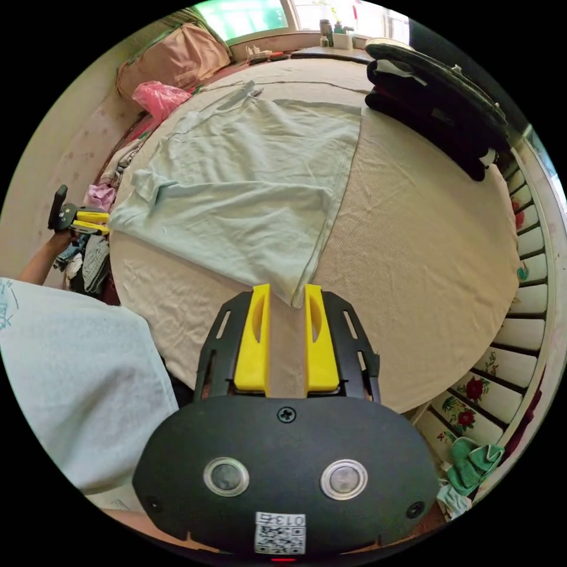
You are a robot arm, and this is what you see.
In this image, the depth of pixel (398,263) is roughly 7.0 inches.
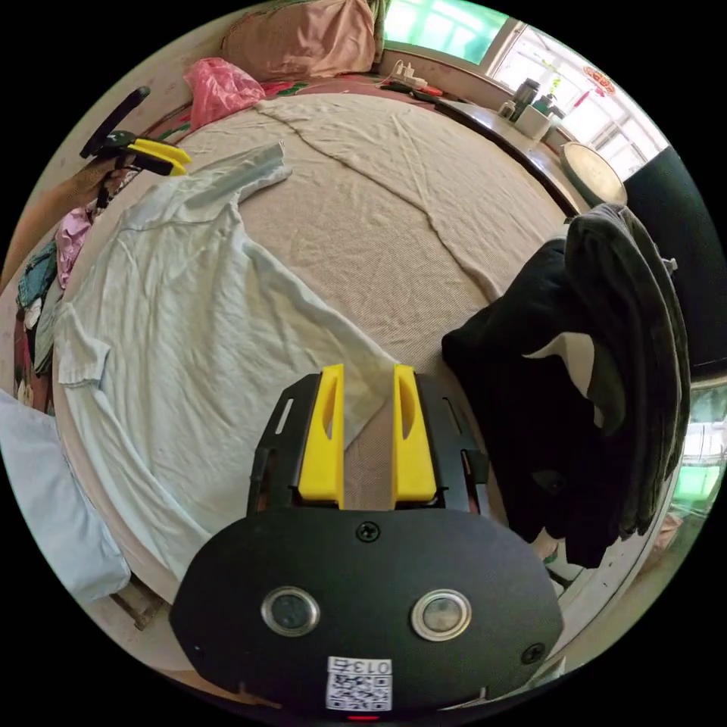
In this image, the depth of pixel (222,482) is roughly 6.3 inches.
